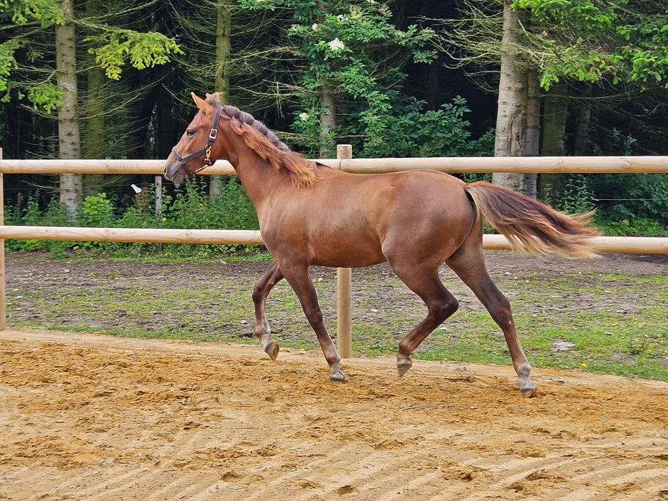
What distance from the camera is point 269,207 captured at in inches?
193

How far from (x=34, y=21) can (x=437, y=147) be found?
7.80 m

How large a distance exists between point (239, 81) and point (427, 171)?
1026 cm

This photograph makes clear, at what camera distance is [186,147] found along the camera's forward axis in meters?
5.00

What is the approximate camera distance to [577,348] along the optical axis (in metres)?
5.75

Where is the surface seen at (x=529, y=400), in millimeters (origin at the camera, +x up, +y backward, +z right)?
(-961, -4355, 1255)

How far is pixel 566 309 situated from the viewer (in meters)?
7.02

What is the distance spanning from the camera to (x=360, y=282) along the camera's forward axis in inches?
339

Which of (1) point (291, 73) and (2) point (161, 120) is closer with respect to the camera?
(1) point (291, 73)

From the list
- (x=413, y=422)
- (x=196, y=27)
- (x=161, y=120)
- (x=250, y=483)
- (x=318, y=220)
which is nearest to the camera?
(x=250, y=483)

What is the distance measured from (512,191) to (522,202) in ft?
0.32

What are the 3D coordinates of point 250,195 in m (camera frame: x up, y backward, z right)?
(0.42, -5.18, -0.64)

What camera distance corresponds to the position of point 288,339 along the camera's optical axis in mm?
6211

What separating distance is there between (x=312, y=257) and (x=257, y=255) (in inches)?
245

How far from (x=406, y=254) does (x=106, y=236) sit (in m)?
3.09

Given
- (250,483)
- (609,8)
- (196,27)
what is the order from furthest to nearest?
(196,27) → (609,8) → (250,483)

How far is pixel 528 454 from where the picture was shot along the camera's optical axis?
134 inches

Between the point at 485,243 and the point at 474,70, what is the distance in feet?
39.1

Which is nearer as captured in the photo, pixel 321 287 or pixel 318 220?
pixel 318 220

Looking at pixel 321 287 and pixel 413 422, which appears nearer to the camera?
pixel 413 422

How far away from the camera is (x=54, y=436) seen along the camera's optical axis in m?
3.79

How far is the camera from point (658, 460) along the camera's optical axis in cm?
333

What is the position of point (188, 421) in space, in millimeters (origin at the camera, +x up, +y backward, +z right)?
(-1008, -4012, -856)
